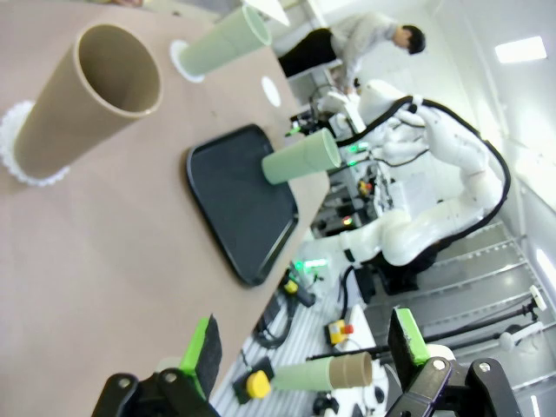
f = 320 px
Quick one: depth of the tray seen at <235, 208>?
Around 57.2 centimeters.
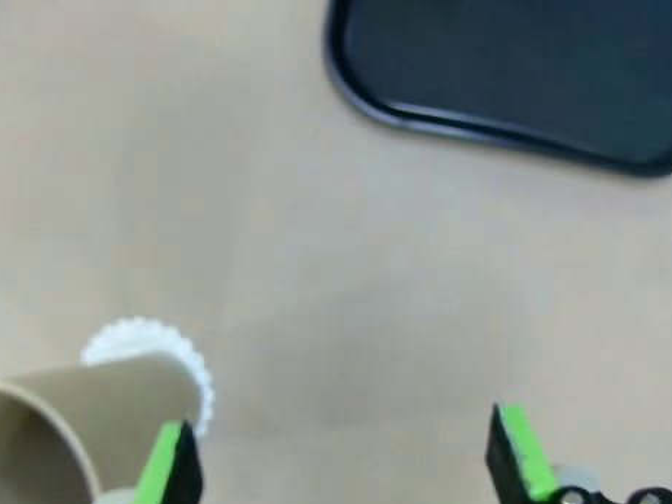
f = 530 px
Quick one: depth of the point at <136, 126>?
Around 33.5 centimeters.
